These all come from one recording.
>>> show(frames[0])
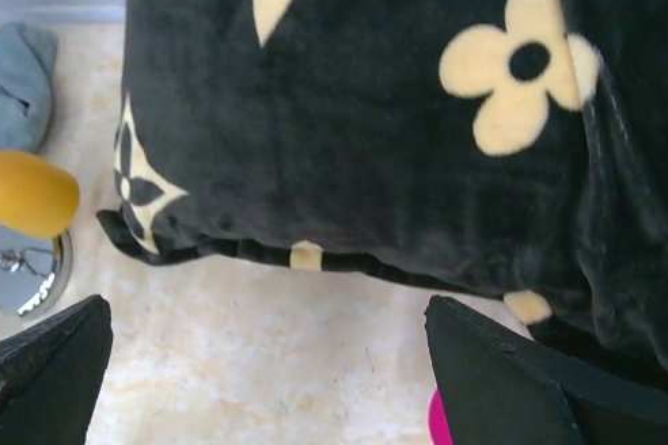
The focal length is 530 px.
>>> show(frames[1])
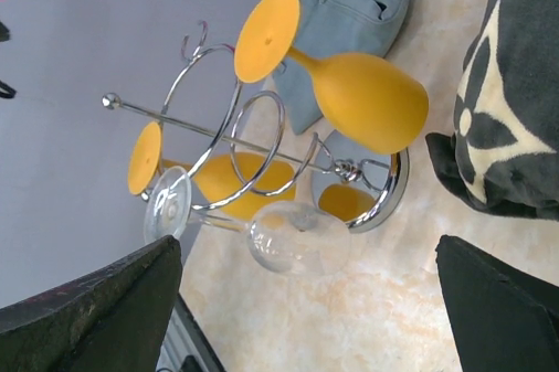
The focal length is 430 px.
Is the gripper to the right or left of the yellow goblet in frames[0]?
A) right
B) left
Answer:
A) right
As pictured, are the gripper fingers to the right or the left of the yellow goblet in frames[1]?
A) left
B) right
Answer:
A) left
